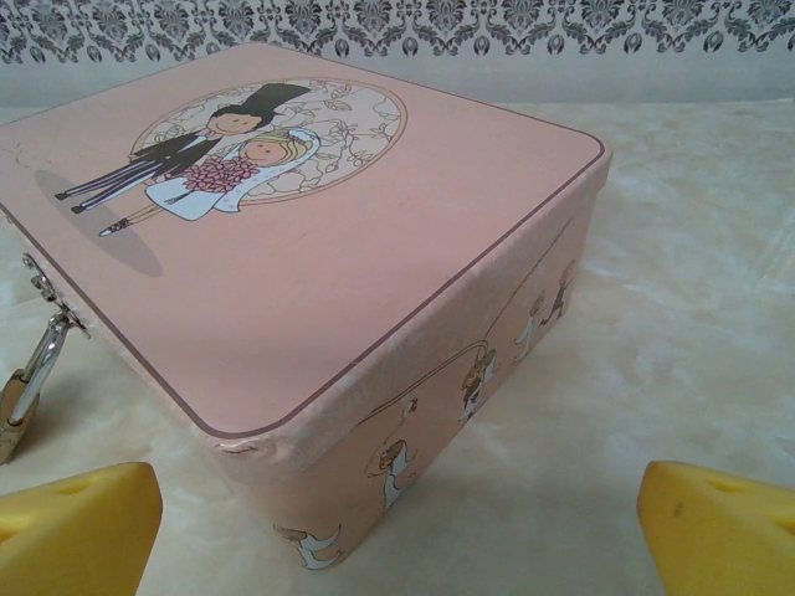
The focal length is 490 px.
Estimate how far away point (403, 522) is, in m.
0.174
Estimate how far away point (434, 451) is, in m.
0.185
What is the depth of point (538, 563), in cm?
16.2
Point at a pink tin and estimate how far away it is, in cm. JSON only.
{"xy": [311, 287], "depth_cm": 13.9}
